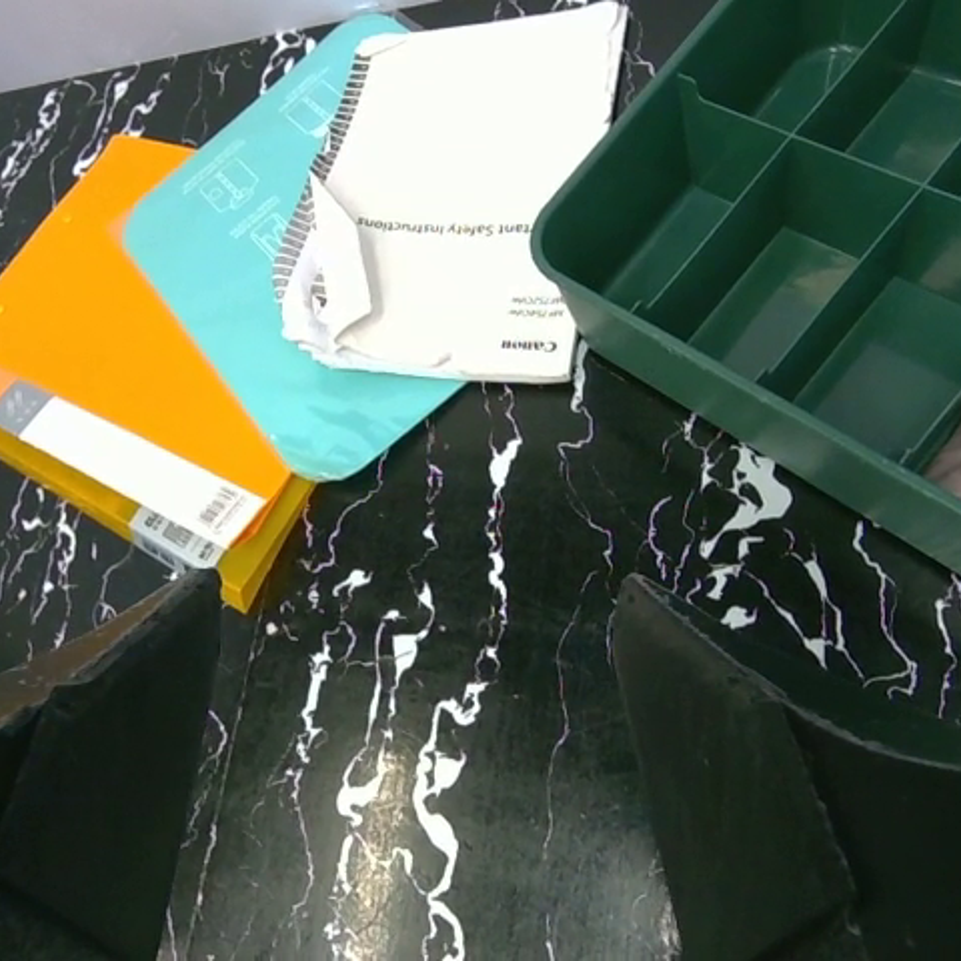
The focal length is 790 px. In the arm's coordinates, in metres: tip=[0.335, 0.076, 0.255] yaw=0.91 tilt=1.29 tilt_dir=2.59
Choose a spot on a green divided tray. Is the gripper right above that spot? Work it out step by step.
Green divided tray: pixel (803, 239)
Going straight down, the gripper lands at: (599, 723)
Offset right in the picture: about 0.126 m
Offset up in the picture: about 0.227 m
Picture right, in the arm's axes = (cos(yaw), sin(yaw)) = (cos(0.91), sin(0.91)) = (0.614, 0.790)
Picture up, in the arm's axes = (-sin(yaw), cos(yaw)) = (-0.790, 0.614)
Move = offset right * picture right + offset up * picture up = 0.126 * (0.614, 0.790) + 0.227 * (-0.790, 0.614) = (-0.102, 0.239) m
Goal = tip + move = (0.335, 0.076) + (-0.102, 0.239) = (0.233, 0.315) m
Distance to move = sqrt((-0.102)^2 + 0.239^2) = 0.260 m
Lined up (within 0.02 m)? 0.260 >= 0.02, so no
